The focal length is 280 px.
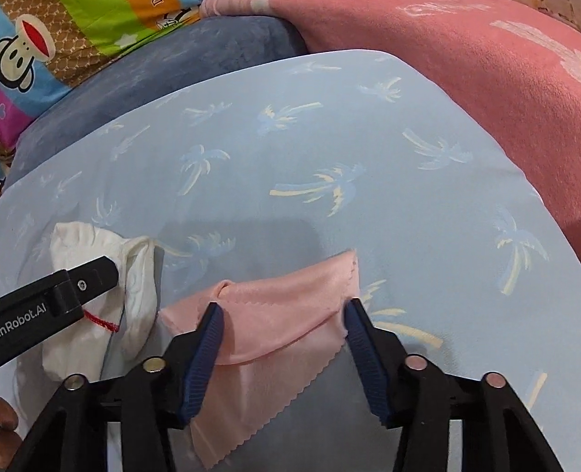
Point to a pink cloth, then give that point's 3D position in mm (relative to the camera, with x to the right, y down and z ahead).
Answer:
(283, 323), at (-3, 38, 121)

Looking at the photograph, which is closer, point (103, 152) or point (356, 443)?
point (356, 443)

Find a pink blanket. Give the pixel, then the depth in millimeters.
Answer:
(490, 83), 222 millimeters

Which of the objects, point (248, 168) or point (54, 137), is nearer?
point (248, 168)

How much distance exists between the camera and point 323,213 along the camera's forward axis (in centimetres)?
15.5

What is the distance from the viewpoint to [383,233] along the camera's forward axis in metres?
0.142

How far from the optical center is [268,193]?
17.0 centimetres

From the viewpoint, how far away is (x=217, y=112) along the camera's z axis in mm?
240

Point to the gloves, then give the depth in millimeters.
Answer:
(140, 286), 143 millimeters

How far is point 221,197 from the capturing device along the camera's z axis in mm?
176

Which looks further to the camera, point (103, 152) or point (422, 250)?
point (103, 152)

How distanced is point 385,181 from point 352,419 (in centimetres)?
12.7

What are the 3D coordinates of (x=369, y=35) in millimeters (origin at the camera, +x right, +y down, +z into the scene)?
(116, -292, 328)

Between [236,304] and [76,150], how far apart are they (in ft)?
1.109

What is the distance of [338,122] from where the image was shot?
200 millimetres

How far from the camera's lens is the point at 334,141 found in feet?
0.616

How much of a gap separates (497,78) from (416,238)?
244mm

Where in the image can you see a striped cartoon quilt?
(53, 14)

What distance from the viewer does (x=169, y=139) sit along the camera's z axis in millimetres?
230

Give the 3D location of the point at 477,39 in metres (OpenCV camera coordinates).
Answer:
(0.207, -0.218, 0.206)

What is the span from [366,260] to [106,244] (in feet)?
0.513
